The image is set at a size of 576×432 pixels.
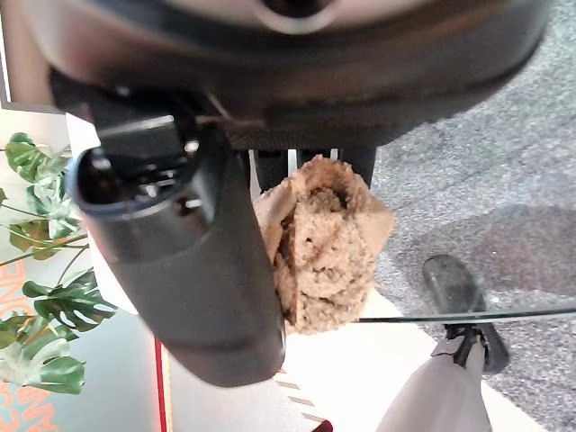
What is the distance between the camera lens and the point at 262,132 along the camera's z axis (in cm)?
6.7

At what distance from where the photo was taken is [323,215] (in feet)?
0.26

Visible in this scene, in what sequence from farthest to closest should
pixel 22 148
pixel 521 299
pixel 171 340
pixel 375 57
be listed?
pixel 22 148
pixel 521 299
pixel 171 340
pixel 375 57

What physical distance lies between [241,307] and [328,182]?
4.5cm

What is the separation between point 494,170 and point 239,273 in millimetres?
576

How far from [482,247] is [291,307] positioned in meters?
0.56

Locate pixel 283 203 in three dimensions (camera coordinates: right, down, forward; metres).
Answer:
(-0.001, -0.006, 0.083)

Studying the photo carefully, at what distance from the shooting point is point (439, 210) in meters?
0.55

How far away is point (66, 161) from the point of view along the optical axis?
109.9 centimetres

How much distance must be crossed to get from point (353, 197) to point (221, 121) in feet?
0.14

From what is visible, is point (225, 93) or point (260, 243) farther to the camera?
point (260, 243)

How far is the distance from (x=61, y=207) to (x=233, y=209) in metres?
1.33

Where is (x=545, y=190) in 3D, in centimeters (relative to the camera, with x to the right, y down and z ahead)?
(42.8, -5.3, 44.8)

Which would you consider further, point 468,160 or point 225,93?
point 468,160

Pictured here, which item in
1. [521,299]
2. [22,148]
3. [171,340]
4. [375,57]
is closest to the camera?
[375,57]

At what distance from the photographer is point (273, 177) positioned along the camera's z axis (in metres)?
0.11

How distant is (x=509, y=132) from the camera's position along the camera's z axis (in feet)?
1.53

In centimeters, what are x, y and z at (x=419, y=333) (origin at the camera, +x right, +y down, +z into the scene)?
(30.4, 25.3, 62.2)

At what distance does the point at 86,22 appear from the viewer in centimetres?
4.5

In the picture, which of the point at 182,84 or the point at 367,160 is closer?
the point at 182,84

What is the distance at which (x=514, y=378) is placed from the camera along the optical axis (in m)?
0.51

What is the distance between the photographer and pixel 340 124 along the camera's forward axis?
0.06 meters

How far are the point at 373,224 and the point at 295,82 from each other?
0.05m
